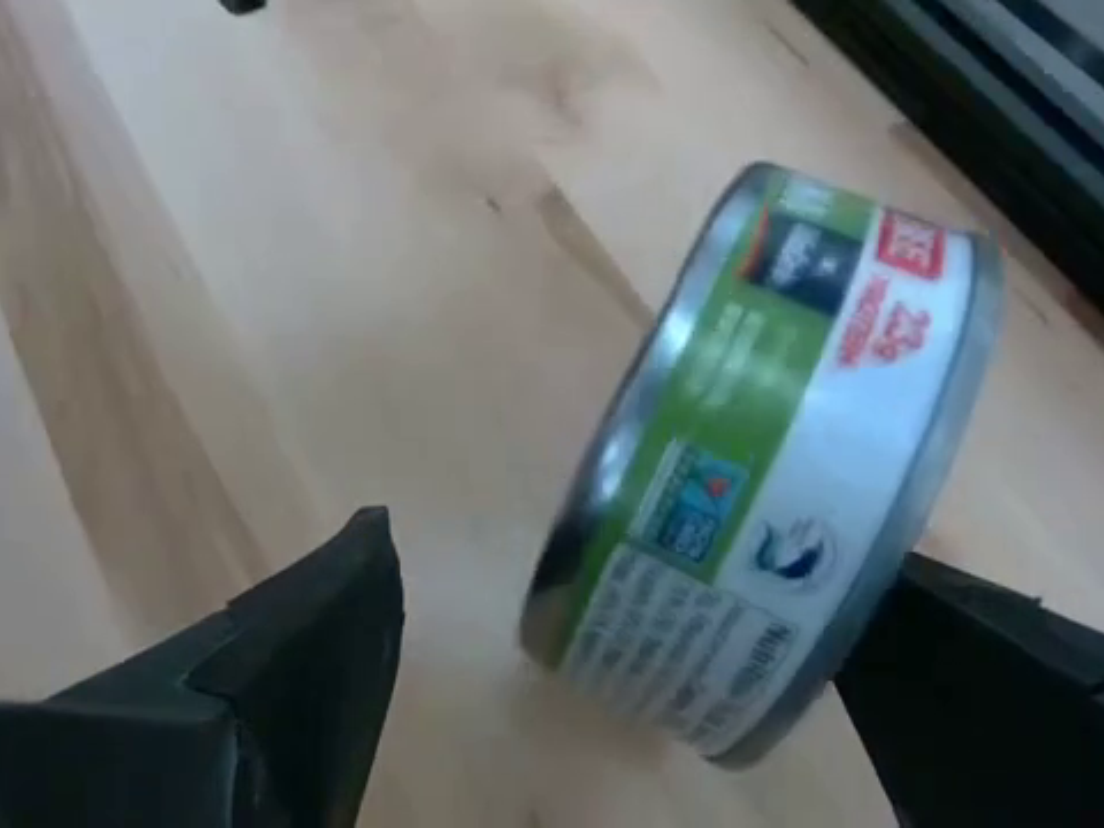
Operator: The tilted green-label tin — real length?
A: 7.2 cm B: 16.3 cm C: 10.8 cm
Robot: A
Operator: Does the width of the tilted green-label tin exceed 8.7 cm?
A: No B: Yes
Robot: A
